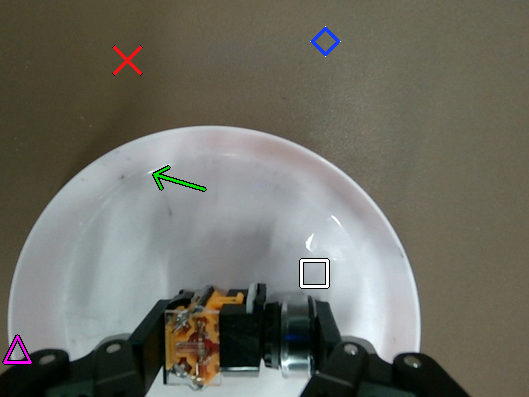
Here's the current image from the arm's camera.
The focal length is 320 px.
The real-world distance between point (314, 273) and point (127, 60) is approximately 5.5 inches.
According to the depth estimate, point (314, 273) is 6.2 inches from the camera.
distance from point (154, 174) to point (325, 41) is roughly 4.0 inches
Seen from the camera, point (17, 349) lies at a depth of 5.9 inches.
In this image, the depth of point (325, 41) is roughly 5.8 inches.
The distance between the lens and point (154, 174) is 6.1 inches.
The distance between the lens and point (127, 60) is 6.1 inches.
